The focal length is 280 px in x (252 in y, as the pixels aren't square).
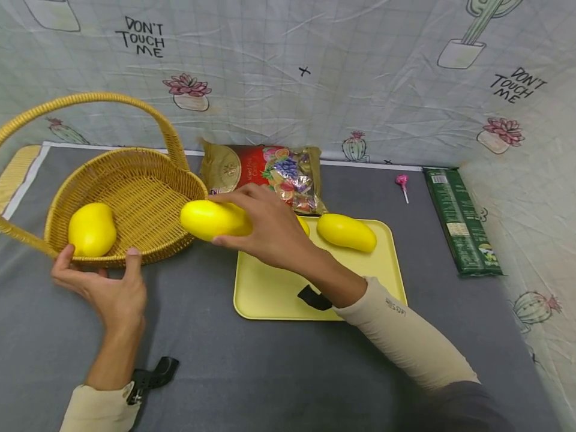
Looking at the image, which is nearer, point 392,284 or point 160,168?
point 392,284

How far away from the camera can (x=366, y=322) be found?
35.4 cm

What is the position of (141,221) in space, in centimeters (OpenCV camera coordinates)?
(-28.2, 1.2, 54.3)

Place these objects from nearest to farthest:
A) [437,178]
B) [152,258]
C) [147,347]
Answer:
[147,347] < [152,258] < [437,178]

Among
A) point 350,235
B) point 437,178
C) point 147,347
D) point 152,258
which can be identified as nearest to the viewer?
point 147,347

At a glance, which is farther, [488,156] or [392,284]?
[488,156]

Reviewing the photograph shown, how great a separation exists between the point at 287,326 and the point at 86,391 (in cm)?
28.0

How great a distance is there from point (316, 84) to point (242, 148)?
0.696 feet

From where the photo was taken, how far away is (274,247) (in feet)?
1.148

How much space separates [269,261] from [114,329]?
22.5 centimetres

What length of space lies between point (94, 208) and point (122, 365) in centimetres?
28.9

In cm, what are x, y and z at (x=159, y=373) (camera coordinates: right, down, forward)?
(-17.9, 24.1, 38.8)

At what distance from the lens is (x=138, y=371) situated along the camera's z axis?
38.9 cm

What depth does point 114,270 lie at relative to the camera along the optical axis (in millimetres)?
490

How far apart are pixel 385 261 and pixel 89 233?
0.527 metres

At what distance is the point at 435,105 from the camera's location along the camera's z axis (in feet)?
1.853

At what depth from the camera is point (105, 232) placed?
0.480 metres

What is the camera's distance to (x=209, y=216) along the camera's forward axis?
0.391 metres

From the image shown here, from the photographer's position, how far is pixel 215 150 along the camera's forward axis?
62.1 cm

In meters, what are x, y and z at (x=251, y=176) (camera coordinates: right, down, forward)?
(-0.074, -0.090, 0.578)

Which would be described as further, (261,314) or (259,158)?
(259,158)

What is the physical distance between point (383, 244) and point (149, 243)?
1.477ft

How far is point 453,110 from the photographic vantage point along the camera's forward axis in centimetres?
57.0
